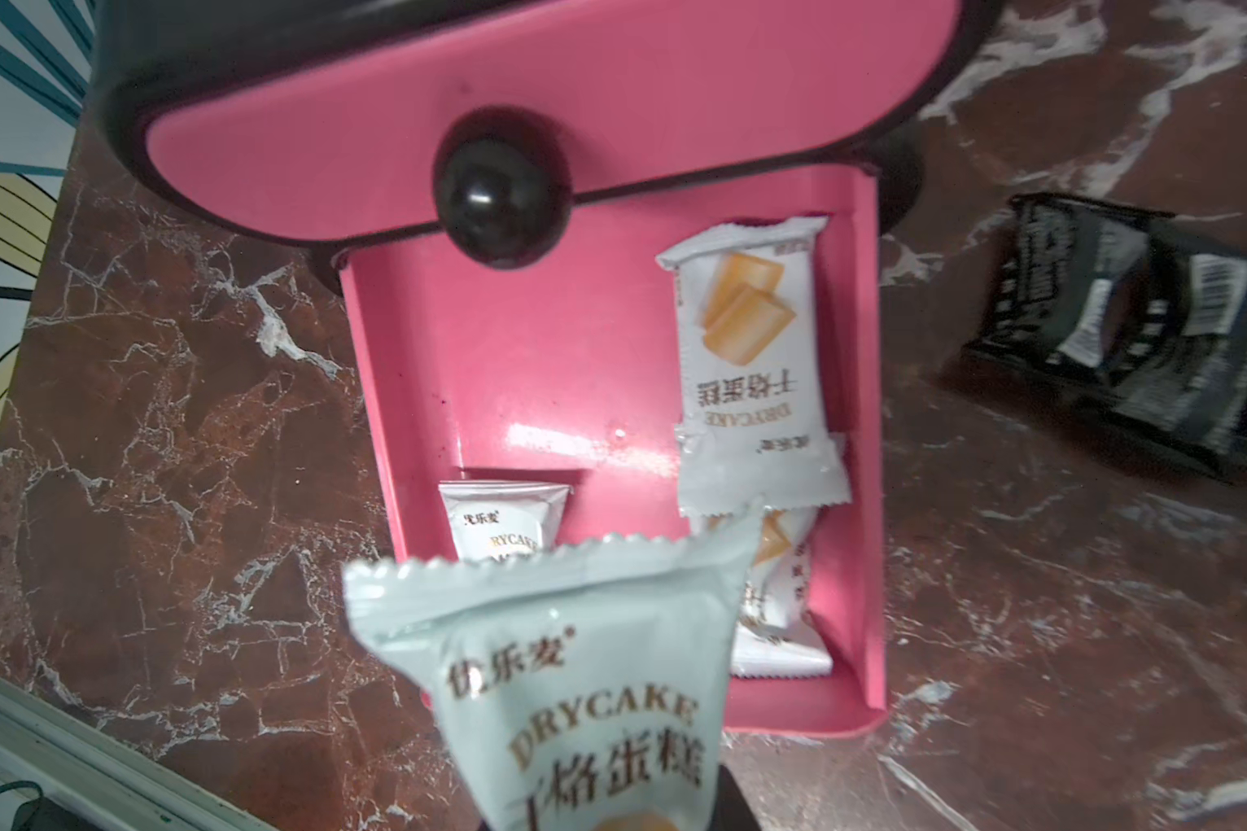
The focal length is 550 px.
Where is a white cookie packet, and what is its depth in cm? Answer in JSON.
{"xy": [506, 517], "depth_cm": 21.0}
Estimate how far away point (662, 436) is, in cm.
20.9
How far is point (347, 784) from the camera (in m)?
0.293
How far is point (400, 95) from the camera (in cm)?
11.1
